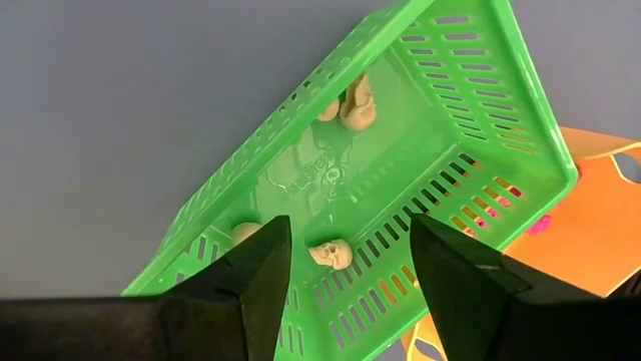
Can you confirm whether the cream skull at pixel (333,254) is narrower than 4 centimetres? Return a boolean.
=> True
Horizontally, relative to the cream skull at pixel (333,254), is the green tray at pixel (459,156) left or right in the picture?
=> Right.
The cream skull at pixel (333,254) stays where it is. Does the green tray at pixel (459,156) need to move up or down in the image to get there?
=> Down.
